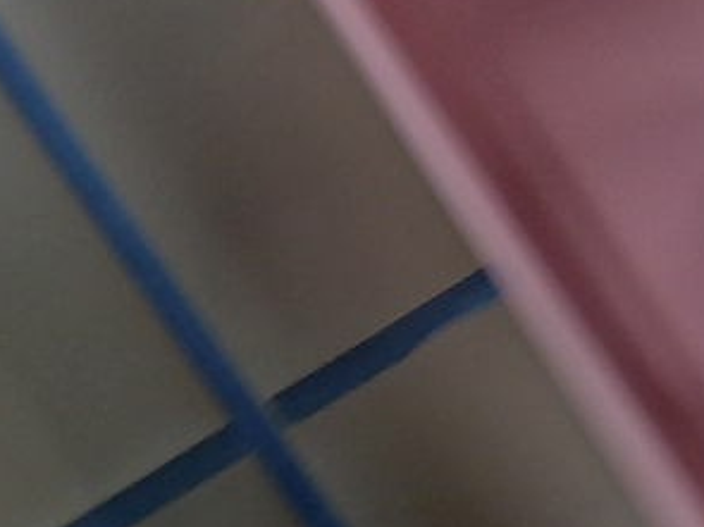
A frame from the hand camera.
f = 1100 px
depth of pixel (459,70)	12.2 in
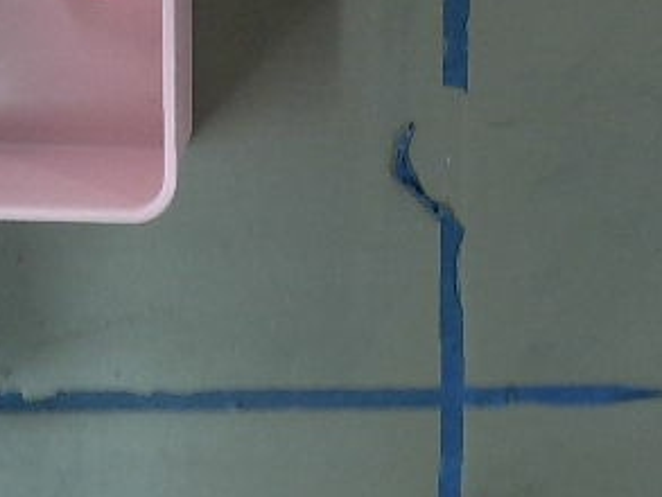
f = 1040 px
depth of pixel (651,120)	16.9 in
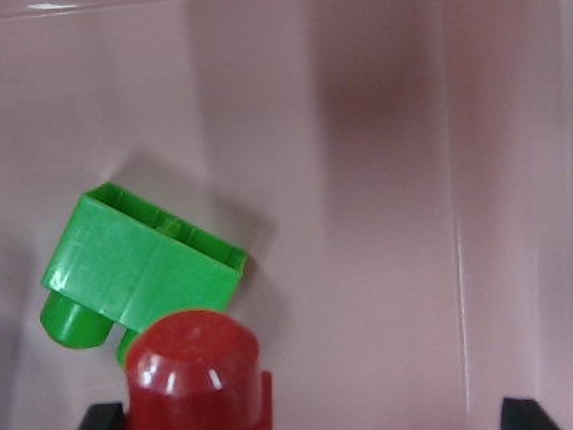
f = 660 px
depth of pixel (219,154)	10.3 in
